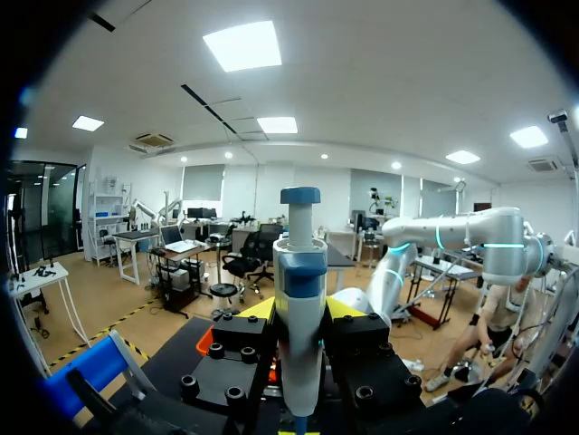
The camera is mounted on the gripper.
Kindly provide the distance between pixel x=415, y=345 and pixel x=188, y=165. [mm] 6848 mm
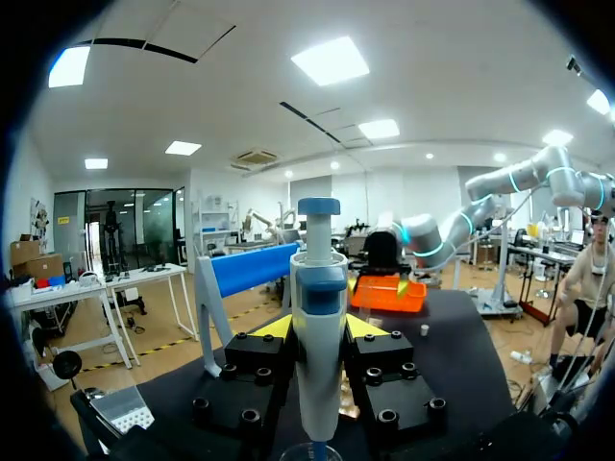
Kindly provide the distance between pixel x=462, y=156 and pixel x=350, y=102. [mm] 3224 mm
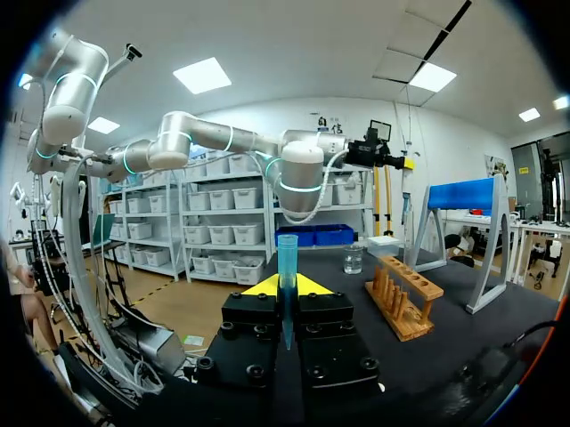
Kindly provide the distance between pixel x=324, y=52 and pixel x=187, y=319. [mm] 3054 mm
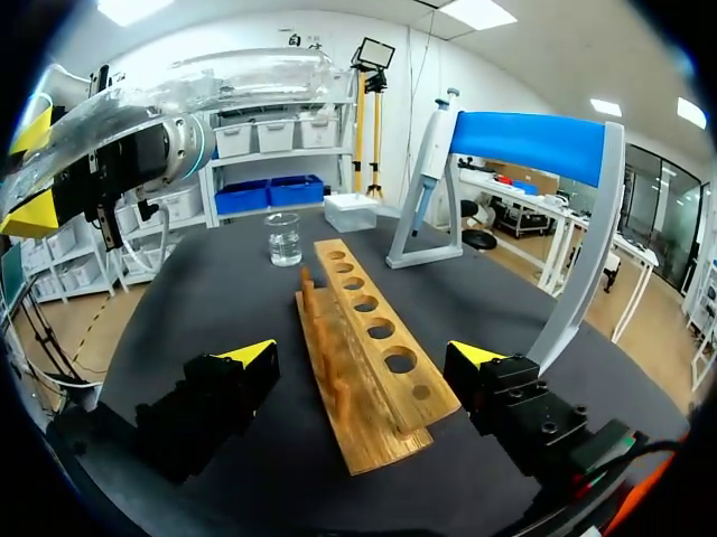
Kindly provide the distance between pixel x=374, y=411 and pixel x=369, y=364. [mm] 69 mm
